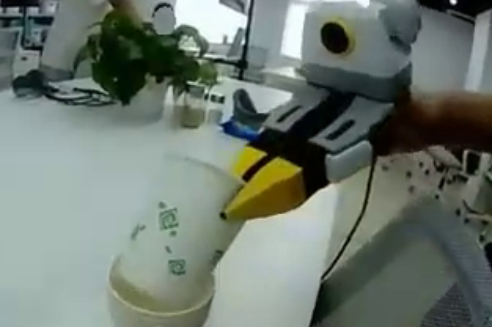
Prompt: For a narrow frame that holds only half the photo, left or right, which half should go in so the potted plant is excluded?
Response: right

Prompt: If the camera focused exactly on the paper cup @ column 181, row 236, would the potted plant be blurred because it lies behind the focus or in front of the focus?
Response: behind the focus

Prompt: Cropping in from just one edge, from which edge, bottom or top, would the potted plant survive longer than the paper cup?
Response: bottom

